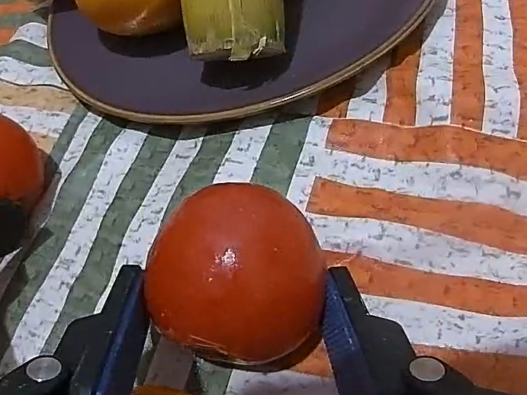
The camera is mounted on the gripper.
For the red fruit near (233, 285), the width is 41 millimeters.
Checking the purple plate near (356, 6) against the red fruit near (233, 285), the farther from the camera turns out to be the purple plate.
